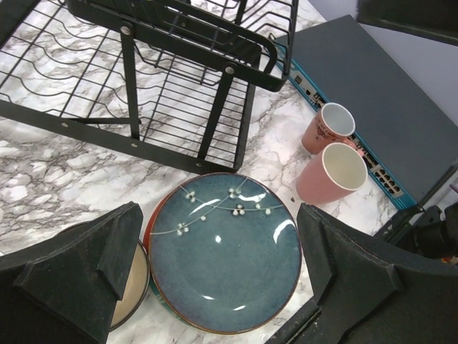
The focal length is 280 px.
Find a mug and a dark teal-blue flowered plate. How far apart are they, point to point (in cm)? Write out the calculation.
Mug: pixel (336, 172), depth: about 48.7 cm
Dark teal-blue flowered plate: pixel (225, 245), depth: about 39.3 cm
Difference across the image: about 21.8 cm
Depth difference = 48.7 - 39.3 = 9.4 cm
Distance = sqrt(difference across the image^2 + depth difference^2) = sqrt(21.8^2 + 9.4^2) = 23.7 cm
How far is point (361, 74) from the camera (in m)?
0.645
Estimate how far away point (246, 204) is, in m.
0.424
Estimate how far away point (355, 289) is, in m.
0.085
